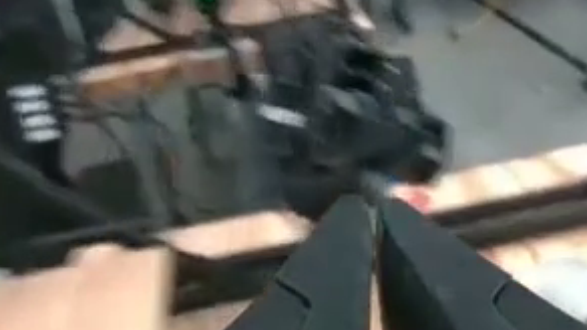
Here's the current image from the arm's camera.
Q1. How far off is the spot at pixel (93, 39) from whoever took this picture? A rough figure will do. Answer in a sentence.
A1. The distance between the lens and the spot at pixel (93, 39) is 198 cm.

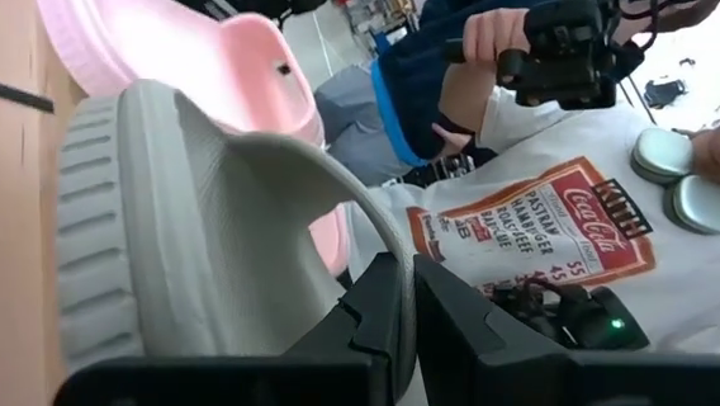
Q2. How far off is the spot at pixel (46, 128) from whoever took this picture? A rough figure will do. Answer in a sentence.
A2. The distance between the lens and the spot at pixel (46, 128) is 32 cm.

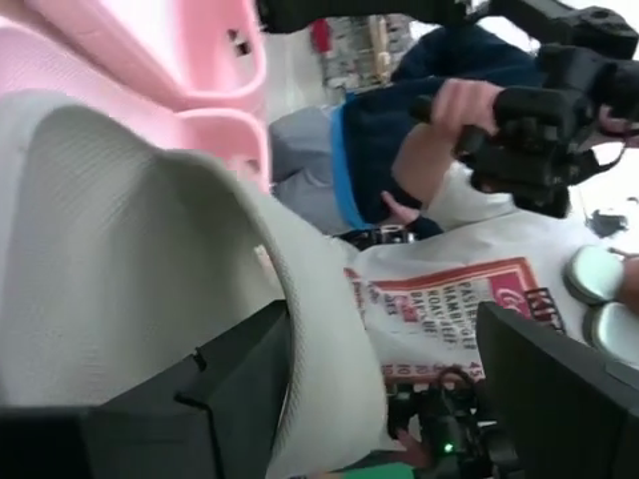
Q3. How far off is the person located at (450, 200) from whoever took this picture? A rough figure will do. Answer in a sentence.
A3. The distance between the lens and the person located at (450, 200) is 78 cm.

